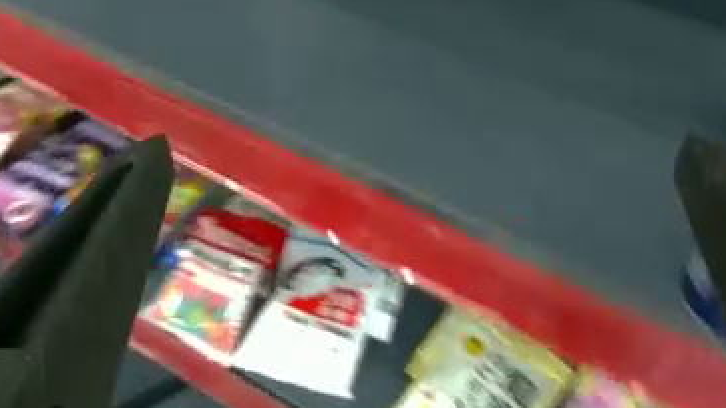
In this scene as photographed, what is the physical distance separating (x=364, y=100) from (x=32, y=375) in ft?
1.140

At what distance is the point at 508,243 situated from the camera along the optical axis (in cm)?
33.7

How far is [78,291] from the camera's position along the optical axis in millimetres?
87

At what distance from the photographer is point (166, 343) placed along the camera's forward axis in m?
0.763

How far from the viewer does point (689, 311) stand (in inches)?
12.35

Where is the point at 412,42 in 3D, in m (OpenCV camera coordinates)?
(0.036, -0.113, 0.457)

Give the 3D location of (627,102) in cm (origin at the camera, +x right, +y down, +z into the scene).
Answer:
(17.4, -6.6, 42.5)

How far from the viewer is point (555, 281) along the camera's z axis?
12.85 inches

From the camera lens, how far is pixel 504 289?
1.107 ft

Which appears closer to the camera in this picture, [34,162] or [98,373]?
[98,373]

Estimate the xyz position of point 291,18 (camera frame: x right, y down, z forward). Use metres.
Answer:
(-0.051, -0.133, 0.467)

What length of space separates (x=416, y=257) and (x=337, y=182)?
6.0 centimetres

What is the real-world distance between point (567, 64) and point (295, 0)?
20.3 cm

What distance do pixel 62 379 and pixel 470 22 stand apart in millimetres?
441

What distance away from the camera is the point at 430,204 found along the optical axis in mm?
352

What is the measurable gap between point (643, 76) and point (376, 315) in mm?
411

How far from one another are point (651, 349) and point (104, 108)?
0.355m

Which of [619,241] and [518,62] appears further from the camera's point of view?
[518,62]

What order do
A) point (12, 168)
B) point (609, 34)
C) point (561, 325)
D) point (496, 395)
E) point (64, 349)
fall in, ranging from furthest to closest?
1. point (12, 168)
2. point (496, 395)
3. point (609, 34)
4. point (561, 325)
5. point (64, 349)

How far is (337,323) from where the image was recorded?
2.417 feet

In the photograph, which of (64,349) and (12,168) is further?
(12,168)

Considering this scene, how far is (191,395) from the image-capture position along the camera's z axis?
1.134 meters

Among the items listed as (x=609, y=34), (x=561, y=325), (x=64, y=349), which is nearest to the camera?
(x=64, y=349)
